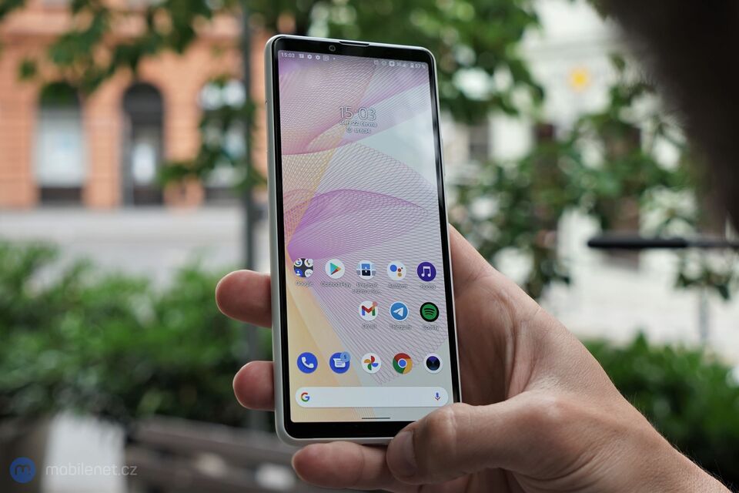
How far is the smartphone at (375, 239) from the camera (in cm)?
37.2
